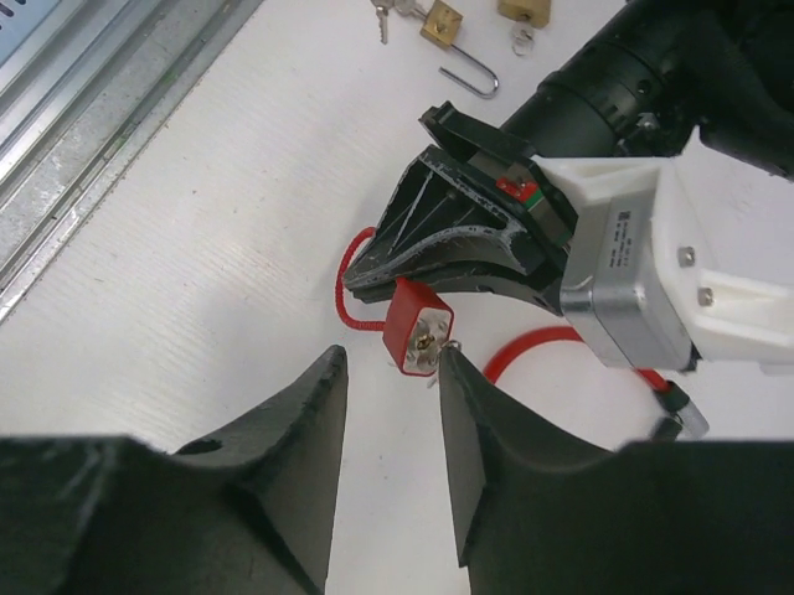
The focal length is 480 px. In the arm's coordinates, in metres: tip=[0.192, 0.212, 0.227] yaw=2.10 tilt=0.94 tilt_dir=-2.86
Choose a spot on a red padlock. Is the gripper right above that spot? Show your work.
Red padlock: pixel (417, 331)
Where the gripper would land: (303, 331)
Gap right in the image ≈ 0.025 m
Gap up in the image ≈ 0.005 m
Image right, in the arm's axes = (cos(yaw), sin(yaw)) = (cos(2.10), sin(2.10)) = (-0.505, 0.863)
Image up, in the arm's axes = (-sin(yaw), cos(yaw)) = (-0.863, -0.505)
Move = gap right × image right + gap up × image up = 0.025 × (-0.505, 0.863) + 0.005 × (-0.863, -0.505) = (-0.017, 0.019) m
Target = tip + move = (0.192, 0.212) + (-0.017, 0.019) = (0.175, 0.231) m
Length of the move = √((-0.017)² + 0.019²) = 0.025 m
Lined up (within 0.02 m)? 0.025 ≥ 0.02, so no
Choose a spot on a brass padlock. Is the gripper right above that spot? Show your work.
Brass padlock: pixel (536, 17)
Where the gripper would land: (303, 331)
Gap right in the image ≈ 0.194 m
Gap up in the image ≈ 0.266 m
Image right, in the arm's axes = (cos(yaw), sin(yaw)) = (cos(2.10), sin(2.10)) = (-0.505, 0.863)
Image up, in the arm's axes = (-sin(yaw), cos(yaw)) = (-0.863, -0.505)
Move = gap right × image right + gap up × image up = 0.194 × (-0.505, 0.863) + 0.266 × (-0.863, -0.505) = (-0.328, 0.033) m
Target = tip + move = (0.192, 0.212) + (-0.328, 0.033) = (-0.136, 0.245) m
Length of the move = √((-0.328)² + 0.033²) = 0.330 m
Lined up (within 0.02 m)? 0.330 ≥ 0.02, so no
